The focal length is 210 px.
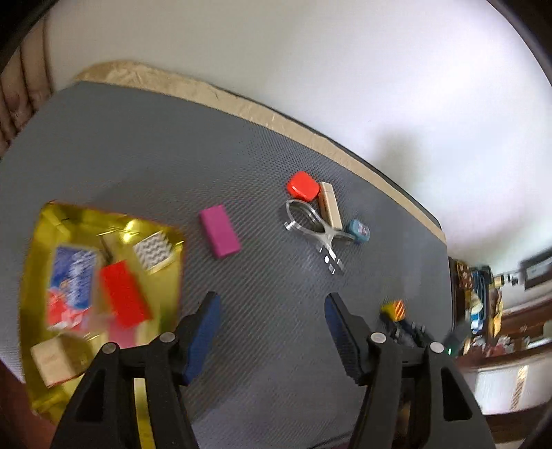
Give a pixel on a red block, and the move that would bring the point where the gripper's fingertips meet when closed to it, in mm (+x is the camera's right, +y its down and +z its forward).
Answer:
(122, 299), offset (-137, 22, 23)

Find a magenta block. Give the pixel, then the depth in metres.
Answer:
[219,229], 0.231 metres

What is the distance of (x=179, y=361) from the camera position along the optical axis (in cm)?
6.3

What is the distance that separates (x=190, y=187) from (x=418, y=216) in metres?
0.55

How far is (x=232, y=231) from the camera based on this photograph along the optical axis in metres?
0.24

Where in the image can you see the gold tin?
(35, 255)

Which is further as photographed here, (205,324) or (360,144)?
(360,144)

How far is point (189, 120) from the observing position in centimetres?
27.3

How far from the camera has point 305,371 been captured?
0.752 feet

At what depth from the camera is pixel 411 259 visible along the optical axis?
0.40 metres

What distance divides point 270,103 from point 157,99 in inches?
8.51

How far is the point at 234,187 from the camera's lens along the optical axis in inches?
10.63

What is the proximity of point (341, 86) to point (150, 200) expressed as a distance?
36.2cm

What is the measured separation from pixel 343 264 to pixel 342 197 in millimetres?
121

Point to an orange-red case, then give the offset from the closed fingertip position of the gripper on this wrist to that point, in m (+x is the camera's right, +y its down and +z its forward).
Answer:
(302, 187), offset (0.045, -0.108, 0.168)

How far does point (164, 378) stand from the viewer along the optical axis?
0.167ft

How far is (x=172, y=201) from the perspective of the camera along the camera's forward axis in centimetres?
22.9

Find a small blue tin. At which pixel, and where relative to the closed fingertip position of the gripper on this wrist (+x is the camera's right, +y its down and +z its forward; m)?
(358,231), offset (0.137, -0.045, 0.182)

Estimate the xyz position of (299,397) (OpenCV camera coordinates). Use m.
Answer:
(0.036, 0.204, 0.214)

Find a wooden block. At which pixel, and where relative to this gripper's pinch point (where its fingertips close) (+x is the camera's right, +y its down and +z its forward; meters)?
(330, 206), offset (0.088, -0.082, 0.174)

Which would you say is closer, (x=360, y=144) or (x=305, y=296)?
(x=305, y=296)

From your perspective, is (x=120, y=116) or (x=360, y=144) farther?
(x=360, y=144)

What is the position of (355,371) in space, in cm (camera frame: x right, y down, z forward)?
(3.2, 5.1, 6.5)
